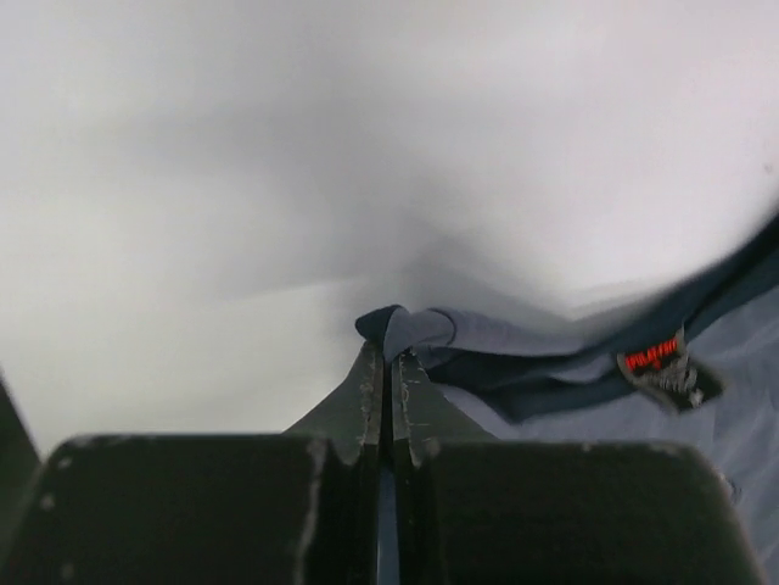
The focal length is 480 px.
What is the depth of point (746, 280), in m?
0.246
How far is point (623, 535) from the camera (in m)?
0.030
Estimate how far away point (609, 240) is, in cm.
20.7
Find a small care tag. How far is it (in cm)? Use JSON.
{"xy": [661, 371], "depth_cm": 23.4}
